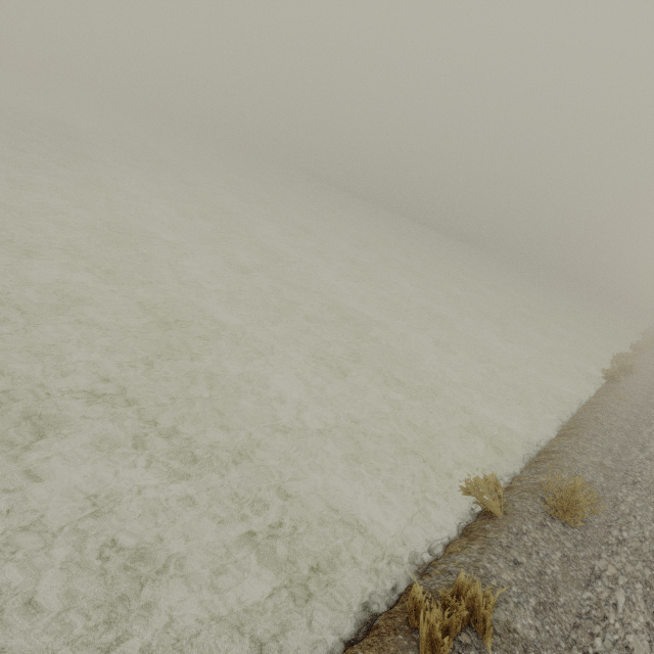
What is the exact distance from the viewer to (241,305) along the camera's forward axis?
948cm

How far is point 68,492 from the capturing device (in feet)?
12.7

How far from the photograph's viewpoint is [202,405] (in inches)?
226

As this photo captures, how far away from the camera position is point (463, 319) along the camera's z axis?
1641cm

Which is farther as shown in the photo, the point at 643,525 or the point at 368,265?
the point at 368,265

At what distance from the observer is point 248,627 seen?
3.38 m

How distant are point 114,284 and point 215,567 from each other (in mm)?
6975

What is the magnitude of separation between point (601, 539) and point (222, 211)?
18.5 m

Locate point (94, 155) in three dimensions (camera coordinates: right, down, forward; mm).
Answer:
(-12297, -9054, 17297)

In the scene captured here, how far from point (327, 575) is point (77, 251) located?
31.3 ft

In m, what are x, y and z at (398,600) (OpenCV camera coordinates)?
(0.77, 2.98, 3.56)

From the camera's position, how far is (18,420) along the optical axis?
4.39 metres

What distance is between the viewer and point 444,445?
7125 mm

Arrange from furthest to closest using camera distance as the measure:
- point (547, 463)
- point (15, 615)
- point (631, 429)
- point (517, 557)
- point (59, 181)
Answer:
point (59, 181) > point (631, 429) > point (547, 463) > point (517, 557) > point (15, 615)

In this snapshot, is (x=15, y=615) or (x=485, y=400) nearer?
(x=15, y=615)

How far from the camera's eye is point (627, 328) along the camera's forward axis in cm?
3322

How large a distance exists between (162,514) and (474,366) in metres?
10.5

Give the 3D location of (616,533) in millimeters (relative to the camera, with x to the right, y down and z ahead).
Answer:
(4205, 3003, 4746)

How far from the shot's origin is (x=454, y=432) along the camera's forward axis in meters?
7.66

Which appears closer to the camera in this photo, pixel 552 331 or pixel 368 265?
pixel 368 265

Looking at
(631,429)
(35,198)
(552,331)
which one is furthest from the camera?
(552,331)
